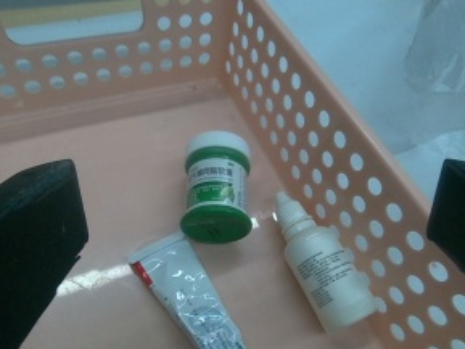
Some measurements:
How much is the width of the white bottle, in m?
about 0.028 meters
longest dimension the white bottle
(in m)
about 0.080 meters
